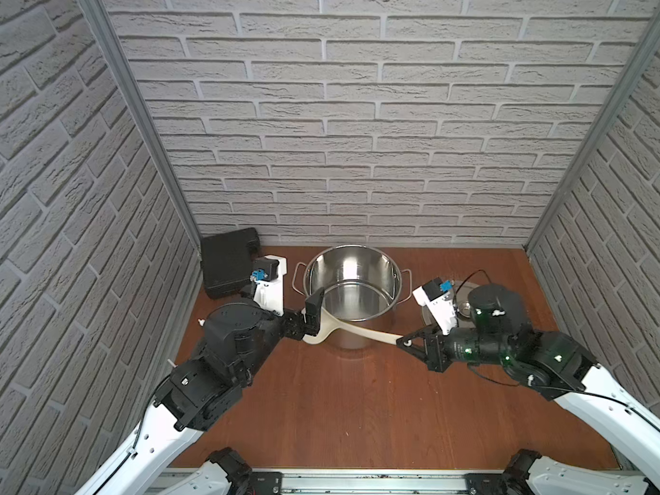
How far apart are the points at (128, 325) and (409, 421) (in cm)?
73.9
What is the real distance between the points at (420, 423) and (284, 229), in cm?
76.4
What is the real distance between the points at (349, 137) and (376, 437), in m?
0.786
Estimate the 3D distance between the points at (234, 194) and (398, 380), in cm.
75.8
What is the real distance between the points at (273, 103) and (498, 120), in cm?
59.3
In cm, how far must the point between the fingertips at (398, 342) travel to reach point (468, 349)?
14.1
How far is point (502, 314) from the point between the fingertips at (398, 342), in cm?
22.0
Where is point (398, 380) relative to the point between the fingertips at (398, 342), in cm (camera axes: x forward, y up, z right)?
26.7, -14.9, 3.9
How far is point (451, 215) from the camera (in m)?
1.185
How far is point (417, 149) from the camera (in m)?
0.996
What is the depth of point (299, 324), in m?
0.556
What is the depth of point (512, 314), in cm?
46.8
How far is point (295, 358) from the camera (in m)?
0.967
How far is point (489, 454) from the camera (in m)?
0.824
